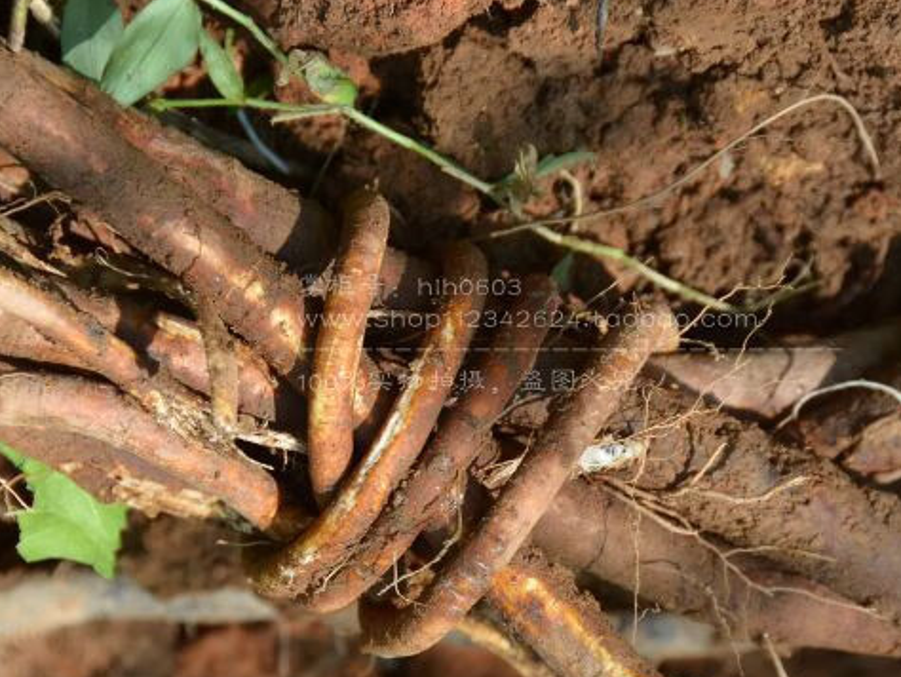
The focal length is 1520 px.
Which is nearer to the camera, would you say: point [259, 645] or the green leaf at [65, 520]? That would be the green leaf at [65, 520].
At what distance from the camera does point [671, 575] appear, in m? Roughly 0.415 meters from the viewpoint.
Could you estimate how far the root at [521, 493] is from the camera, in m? Close to 0.368 meters.
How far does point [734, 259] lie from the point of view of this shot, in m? Somewhere near 0.437 meters.
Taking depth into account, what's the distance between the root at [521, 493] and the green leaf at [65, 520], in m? Somewhere around 0.129 meters.
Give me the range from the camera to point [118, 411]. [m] It's roughly 0.362 meters from the lens.
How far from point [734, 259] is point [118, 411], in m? About 0.183 meters, straight-line.
